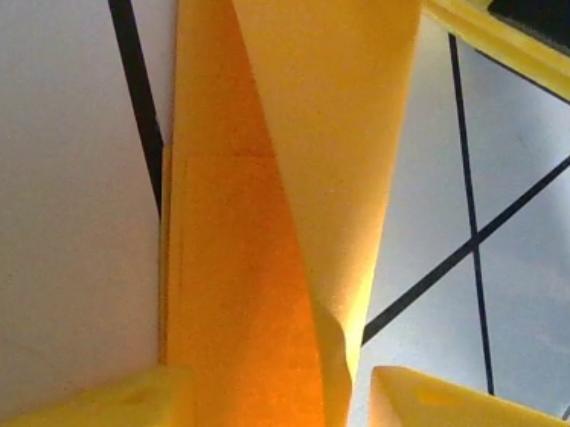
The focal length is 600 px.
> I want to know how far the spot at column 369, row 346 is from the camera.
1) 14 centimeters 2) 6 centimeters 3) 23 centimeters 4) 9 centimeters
1
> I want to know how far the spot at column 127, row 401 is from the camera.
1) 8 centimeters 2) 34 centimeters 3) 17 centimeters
1
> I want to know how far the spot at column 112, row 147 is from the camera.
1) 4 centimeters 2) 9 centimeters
2
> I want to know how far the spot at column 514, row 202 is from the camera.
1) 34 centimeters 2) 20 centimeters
2
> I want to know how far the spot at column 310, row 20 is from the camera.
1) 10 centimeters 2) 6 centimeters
1
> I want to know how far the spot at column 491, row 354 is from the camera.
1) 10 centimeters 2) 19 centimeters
2
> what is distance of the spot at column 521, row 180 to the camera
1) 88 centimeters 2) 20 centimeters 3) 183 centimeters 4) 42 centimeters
2
